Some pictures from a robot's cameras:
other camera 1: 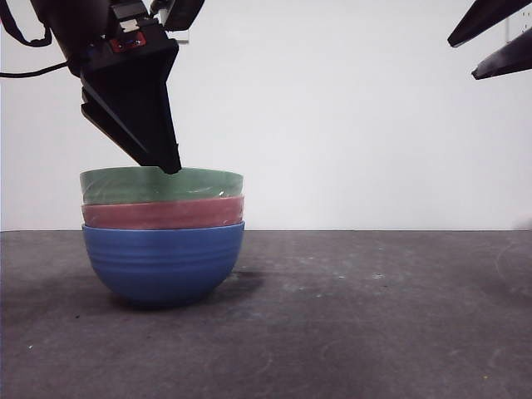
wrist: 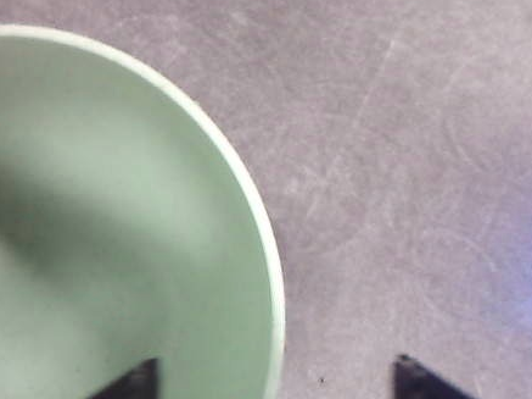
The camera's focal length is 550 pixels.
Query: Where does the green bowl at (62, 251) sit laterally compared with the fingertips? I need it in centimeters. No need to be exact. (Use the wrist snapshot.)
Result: left: 9
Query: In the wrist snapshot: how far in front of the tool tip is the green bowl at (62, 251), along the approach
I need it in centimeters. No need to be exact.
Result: 11
